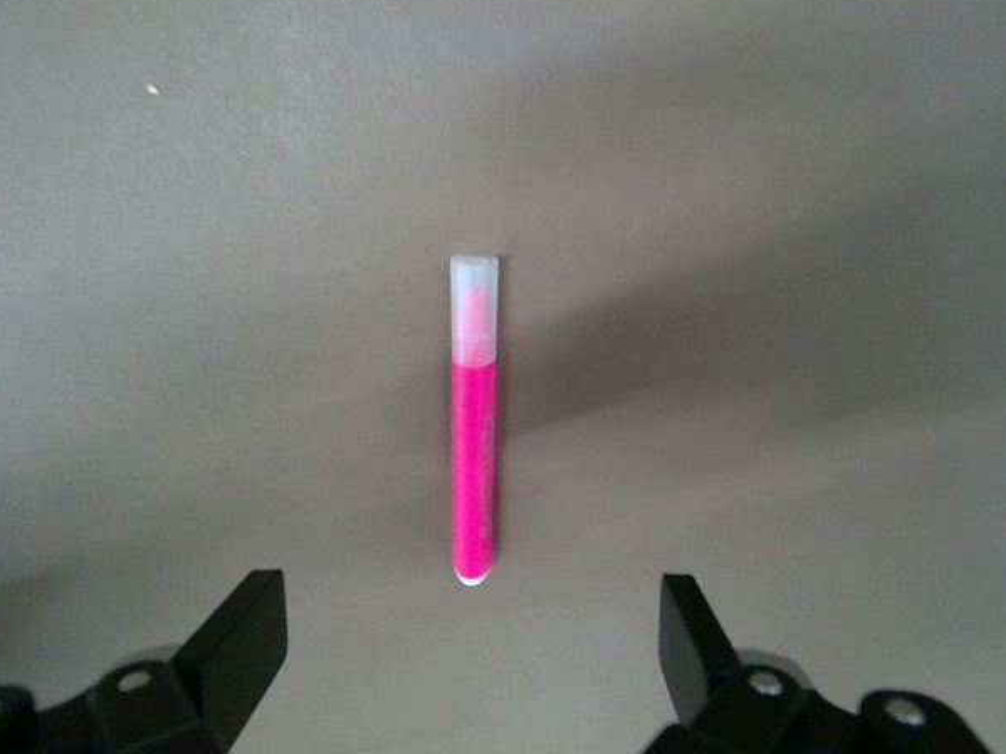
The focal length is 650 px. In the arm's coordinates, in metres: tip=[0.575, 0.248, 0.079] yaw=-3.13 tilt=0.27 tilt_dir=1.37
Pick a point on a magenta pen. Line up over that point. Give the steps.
Magenta pen: pixel (471, 435)
Where the gripper would land: (505, 424)
Gap right in the image: about -0.012 m
Gap up in the image: about -0.001 m
Image right, in the arm's axes = (cos(yaw), sin(yaw)) = (cos(-3.13), sin(-3.13)) = (-1.000, -0.012)
Image up, in the arm's axes = (-sin(yaw), cos(yaw)) = (0.012, -1.000)
Move = gap right * image right + gap up * image up = -0.012 * (-1.000, -0.012) + (-0.001) * (0.012, -1.000) = (0.012, 0.001) m
Goal = tip + move = (0.575, 0.248) + (0.012, 0.001) = (0.587, 0.249) m
Distance to move = sqrt(0.012^2 + 0.001^2) = 0.012 m
Lined up already (within 0.02 m)? 0.012 < 0.02, so yes
